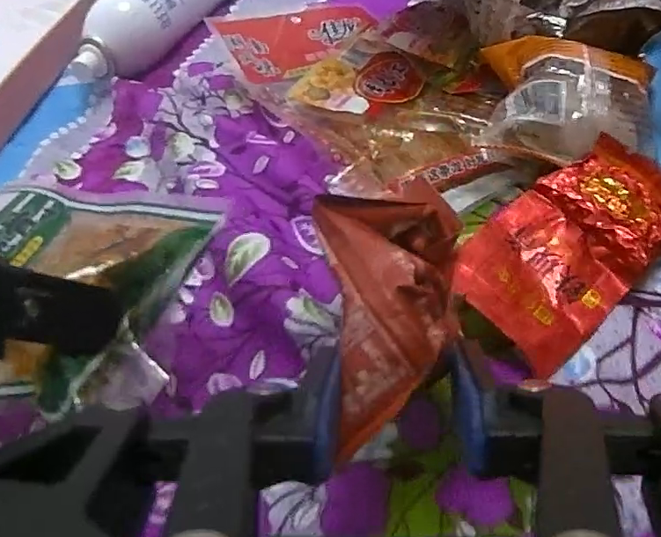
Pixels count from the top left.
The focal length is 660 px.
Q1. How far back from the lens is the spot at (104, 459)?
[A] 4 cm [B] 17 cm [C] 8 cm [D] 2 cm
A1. C

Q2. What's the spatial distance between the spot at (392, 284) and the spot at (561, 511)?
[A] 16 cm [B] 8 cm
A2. B

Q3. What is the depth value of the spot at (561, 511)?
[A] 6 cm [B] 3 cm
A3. A

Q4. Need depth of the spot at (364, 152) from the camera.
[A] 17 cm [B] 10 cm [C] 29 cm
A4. C

